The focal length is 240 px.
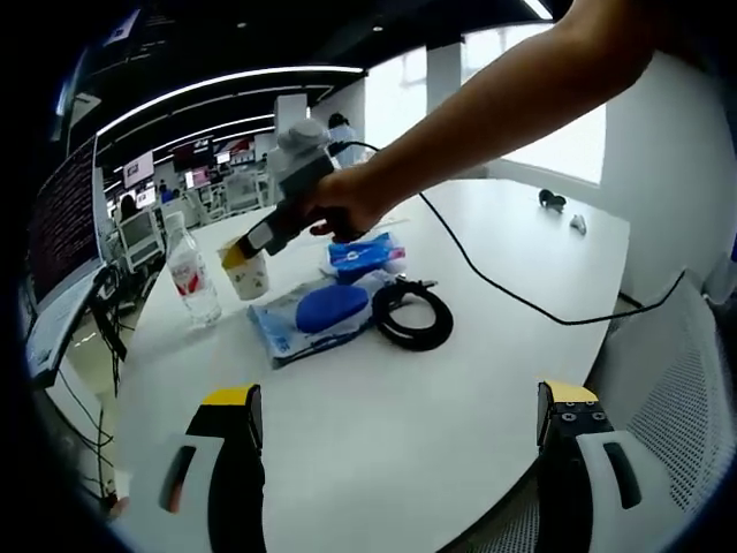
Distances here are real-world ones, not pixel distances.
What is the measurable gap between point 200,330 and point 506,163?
2.882 meters

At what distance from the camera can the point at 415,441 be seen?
0.178m

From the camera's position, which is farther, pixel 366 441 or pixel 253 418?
pixel 366 441

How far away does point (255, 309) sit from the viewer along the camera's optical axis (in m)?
0.299

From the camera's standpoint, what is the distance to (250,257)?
0.253 meters

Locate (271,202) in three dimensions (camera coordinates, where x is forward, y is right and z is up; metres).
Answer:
(1.641, -0.928, 0.629)

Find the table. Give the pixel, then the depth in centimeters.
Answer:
[380,426], 19.2 centimeters

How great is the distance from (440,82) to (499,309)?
3.444m

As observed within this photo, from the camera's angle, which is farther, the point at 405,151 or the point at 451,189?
the point at 451,189

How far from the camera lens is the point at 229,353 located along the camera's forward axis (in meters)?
0.257

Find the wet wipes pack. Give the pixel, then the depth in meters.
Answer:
(309, 320), 0.299 meters

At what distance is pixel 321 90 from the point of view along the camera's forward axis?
430.6 cm

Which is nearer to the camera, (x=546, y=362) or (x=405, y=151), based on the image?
(x=405, y=151)

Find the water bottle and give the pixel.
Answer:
(191, 277)

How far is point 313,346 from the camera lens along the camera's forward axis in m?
0.269

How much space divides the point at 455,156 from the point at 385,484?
28.0cm

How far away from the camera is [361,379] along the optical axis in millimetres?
239

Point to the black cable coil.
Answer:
[409, 318]

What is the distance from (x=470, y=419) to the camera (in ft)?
0.633

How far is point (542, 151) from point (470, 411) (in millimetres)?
2667

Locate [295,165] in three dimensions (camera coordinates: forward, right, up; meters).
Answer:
(0.224, -0.103, 0.126)
